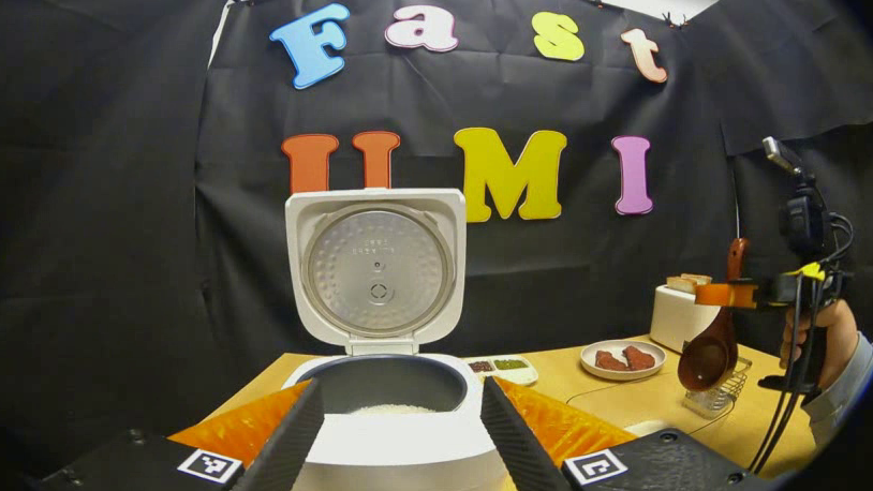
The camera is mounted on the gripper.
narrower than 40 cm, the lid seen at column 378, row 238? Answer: yes
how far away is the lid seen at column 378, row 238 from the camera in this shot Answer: 16.1 in
